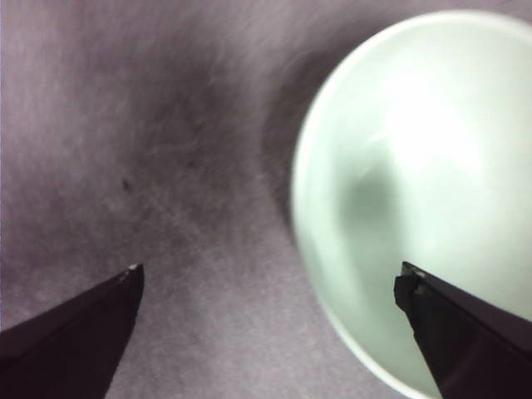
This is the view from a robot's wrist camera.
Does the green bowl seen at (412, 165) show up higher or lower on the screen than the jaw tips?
higher

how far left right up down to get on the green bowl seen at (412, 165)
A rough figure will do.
3 in to the right / 1 in up

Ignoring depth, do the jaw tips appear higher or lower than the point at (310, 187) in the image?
lower

